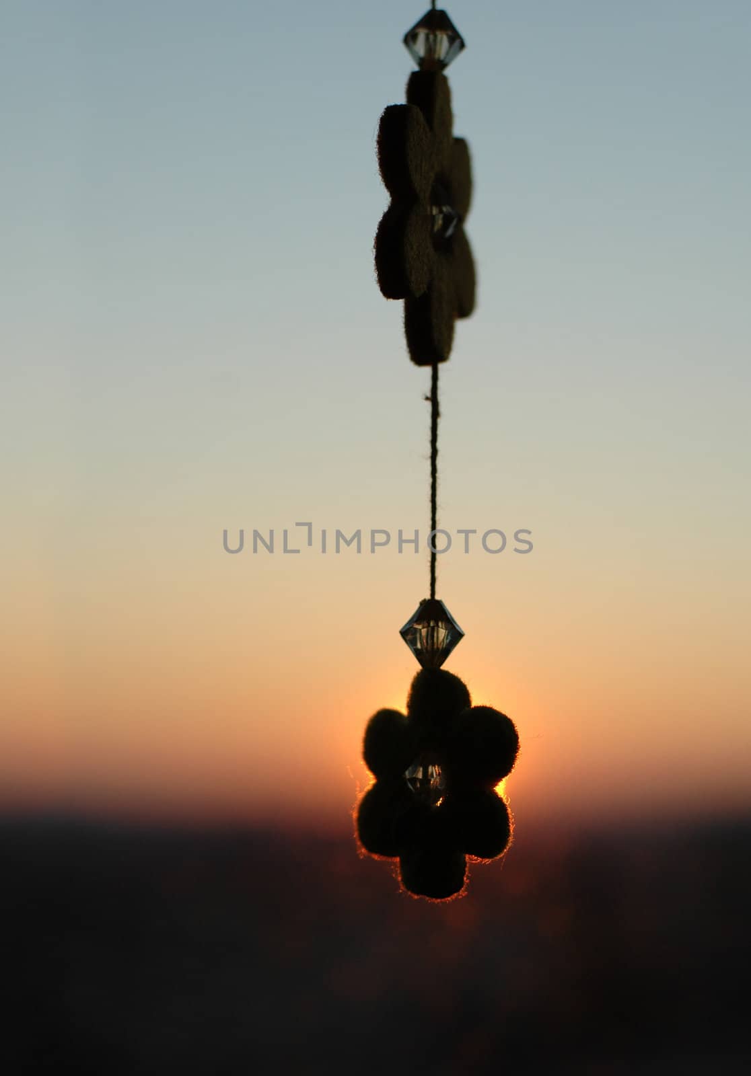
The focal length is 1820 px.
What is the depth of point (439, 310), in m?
0.314
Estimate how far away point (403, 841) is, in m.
0.311
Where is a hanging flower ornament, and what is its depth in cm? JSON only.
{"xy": [440, 711], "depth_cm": 31.1}
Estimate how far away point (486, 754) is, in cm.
30.9
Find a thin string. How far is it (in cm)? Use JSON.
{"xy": [434, 471], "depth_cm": 31.5}
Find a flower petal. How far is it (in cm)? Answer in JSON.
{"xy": [431, 317], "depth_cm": 31.2}
